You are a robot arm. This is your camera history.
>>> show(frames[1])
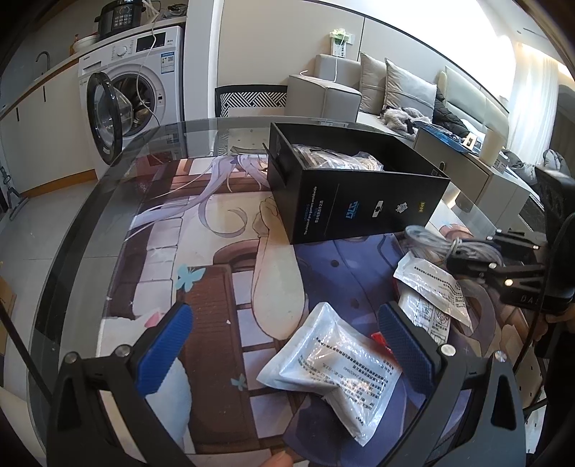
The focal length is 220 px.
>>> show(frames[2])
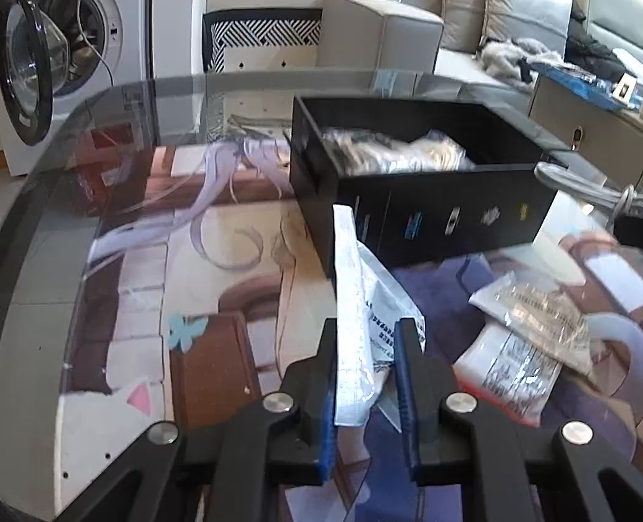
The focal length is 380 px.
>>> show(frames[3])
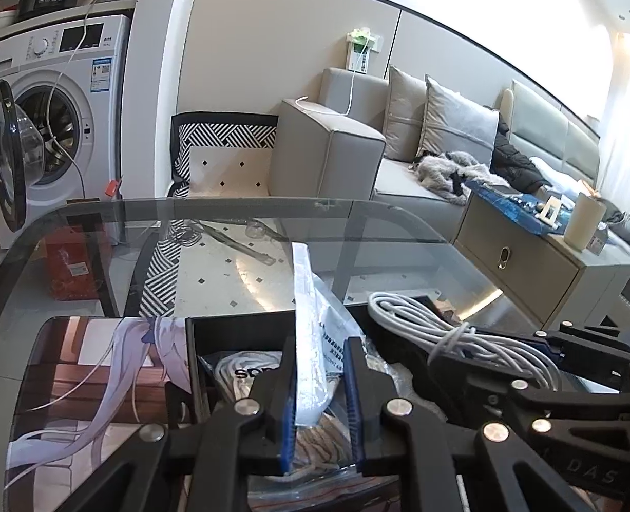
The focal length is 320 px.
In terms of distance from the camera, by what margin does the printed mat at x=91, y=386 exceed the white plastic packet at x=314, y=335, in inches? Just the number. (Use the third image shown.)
3.1
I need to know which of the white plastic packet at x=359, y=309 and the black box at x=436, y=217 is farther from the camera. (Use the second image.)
black box
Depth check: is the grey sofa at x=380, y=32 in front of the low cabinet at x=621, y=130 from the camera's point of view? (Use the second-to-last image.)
Nope.
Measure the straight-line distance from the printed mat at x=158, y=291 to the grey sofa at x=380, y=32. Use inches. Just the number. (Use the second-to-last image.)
37.0
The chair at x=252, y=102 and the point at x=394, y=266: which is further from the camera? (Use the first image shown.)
chair at x=252, y=102
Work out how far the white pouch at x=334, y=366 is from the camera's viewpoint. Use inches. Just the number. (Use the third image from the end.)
4.5
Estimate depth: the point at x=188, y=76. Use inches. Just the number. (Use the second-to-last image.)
20.8
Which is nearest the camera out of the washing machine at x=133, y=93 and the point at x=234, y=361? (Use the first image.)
point at x=234, y=361
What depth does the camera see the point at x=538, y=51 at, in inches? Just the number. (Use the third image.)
62.5
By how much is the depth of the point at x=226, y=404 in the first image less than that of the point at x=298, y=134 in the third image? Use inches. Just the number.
40.7
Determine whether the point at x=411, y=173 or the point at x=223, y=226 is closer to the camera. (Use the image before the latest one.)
point at x=411, y=173
